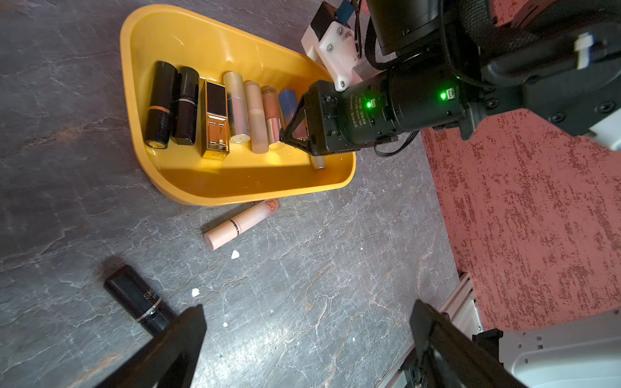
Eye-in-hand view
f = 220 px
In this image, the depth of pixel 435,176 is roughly 69.2 cm.
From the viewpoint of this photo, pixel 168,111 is 20.7 cm away.
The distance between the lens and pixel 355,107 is 20.8 cm.
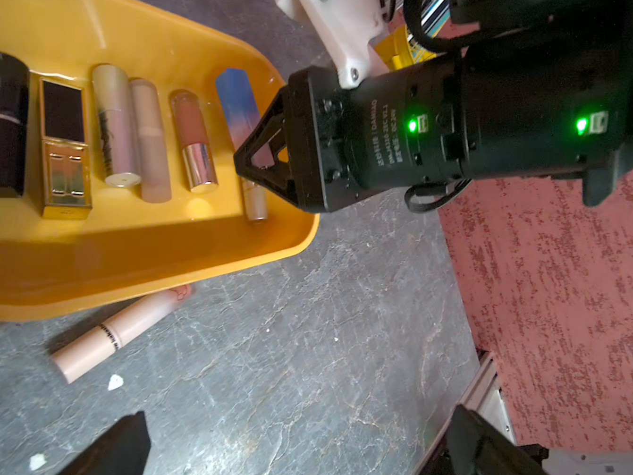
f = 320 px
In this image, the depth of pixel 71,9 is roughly 17.7 cm.
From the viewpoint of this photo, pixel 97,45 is 20.2 cm away.
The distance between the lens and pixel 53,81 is 20.3 cm.
